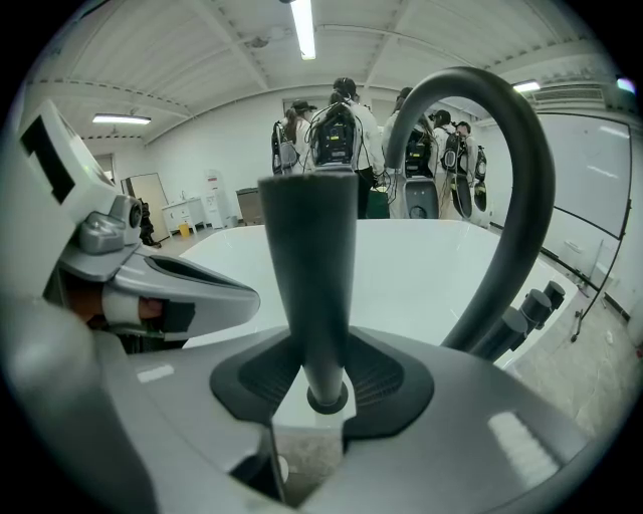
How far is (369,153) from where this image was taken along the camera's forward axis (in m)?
0.924

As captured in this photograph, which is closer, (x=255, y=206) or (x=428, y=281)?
(x=428, y=281)

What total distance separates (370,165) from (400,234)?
1.934 ft

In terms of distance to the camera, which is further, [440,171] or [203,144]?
[203,144]

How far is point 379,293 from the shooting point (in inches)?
30.98

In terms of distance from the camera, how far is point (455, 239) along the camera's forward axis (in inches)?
27.68

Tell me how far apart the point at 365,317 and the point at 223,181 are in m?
3.546

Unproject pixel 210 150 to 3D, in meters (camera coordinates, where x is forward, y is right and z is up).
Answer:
(2.357, -2.373, 2.166)

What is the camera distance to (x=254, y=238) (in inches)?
28.44

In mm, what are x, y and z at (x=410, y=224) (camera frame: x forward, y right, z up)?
(721, 447, 153)

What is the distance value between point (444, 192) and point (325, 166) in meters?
1.122

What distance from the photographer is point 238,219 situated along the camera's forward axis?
3.055m

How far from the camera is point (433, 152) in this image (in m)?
0.863

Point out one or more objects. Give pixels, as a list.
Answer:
- dark ring (329,399)

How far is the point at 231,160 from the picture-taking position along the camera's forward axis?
8.193 feet

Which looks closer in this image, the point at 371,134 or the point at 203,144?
the point at 371,134

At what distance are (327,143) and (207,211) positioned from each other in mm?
3249

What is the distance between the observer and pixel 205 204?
9.251ft
